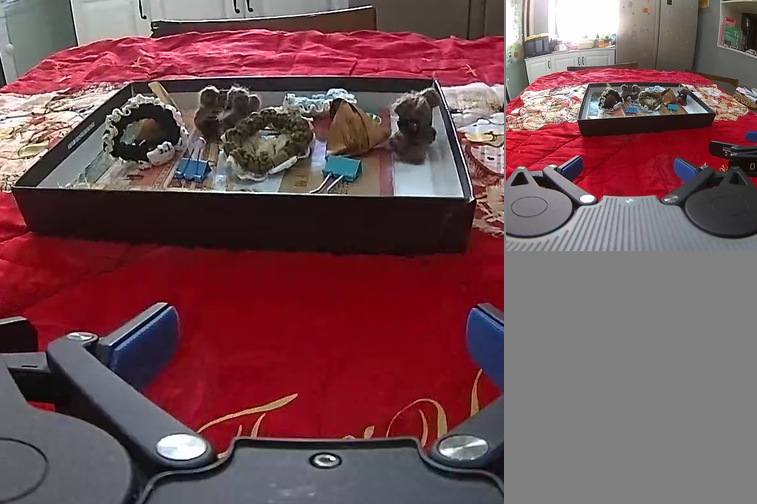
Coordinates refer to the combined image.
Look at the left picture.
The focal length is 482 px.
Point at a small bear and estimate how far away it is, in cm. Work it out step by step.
Position in the image: (415, 124)
Opposite edges: (396, 123), (434, 127)
Span in the image = √((434 - 396)² + (127 - 123)²) = 38 px
Real span ≈ 3.3 cm
Distance = focal length × real span / span in the image = 482 × 3.3 / 38 = 41.9 cm
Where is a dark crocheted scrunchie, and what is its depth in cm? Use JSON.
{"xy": [147, 134], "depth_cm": 40.0}
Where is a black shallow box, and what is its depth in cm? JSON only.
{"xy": [250, 224], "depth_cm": 29.2}
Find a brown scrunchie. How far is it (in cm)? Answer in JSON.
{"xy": [270, 140], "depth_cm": 39.0}
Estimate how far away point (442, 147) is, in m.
0.380
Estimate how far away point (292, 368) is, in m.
0.223
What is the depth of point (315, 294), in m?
0.266
